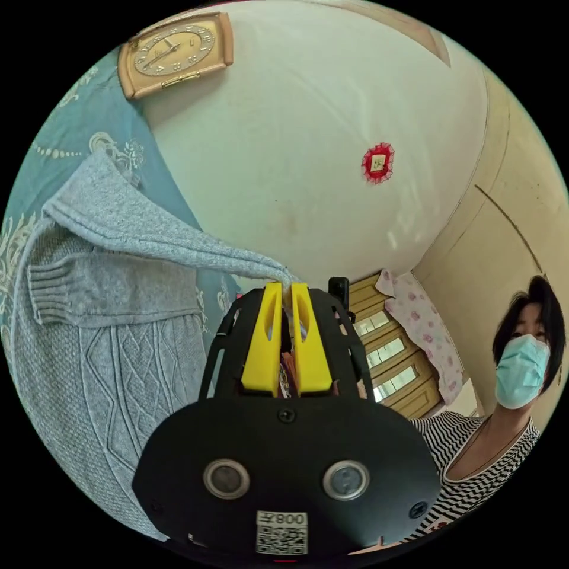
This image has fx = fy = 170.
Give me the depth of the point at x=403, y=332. 94.6 inches
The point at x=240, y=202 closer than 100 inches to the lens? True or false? true
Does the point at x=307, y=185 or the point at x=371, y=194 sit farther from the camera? the point at x=371, y=194
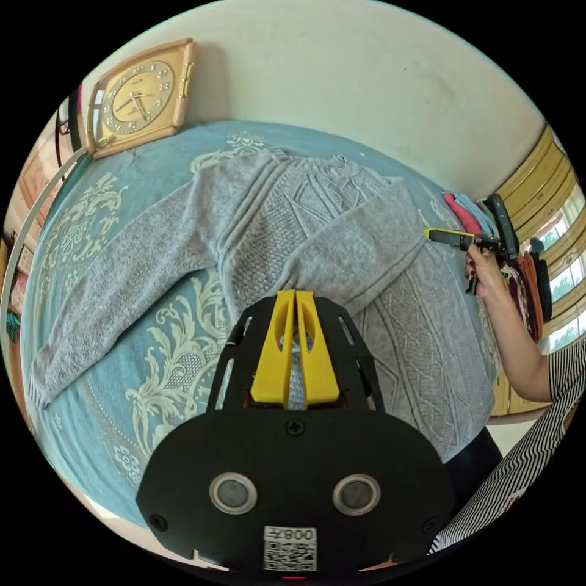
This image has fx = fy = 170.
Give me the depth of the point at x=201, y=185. 12.4 inches
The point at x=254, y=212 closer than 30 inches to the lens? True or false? true
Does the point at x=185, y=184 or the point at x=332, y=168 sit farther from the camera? the point at x=332, y=168
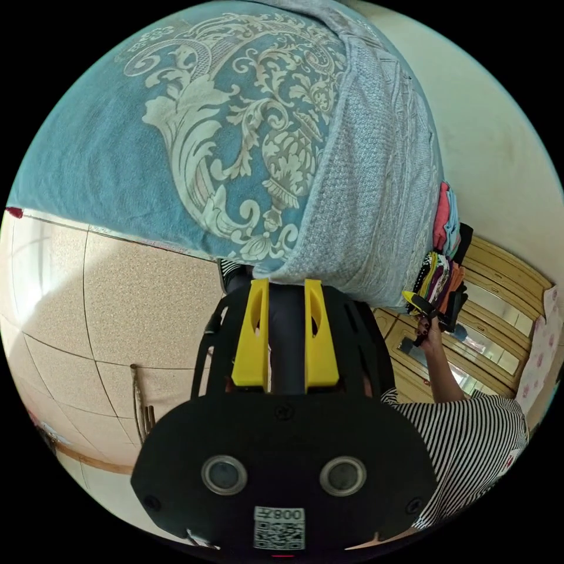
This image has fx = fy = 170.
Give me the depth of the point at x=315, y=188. 8.5 inches
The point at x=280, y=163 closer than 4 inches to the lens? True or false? false
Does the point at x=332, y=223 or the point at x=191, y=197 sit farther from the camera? the point at x=332, y=223
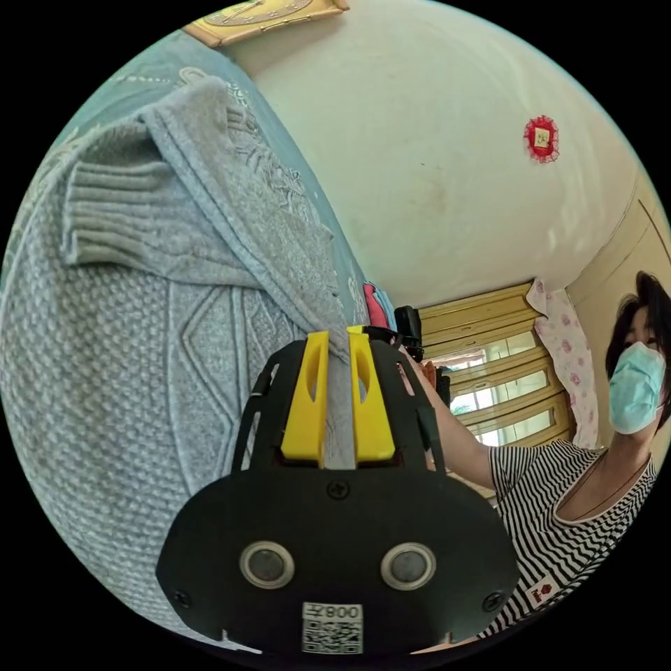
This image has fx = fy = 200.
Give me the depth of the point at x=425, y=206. 43.6 inches
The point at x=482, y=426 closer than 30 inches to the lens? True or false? false
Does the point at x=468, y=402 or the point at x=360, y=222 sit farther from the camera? the point at x=468, y=402
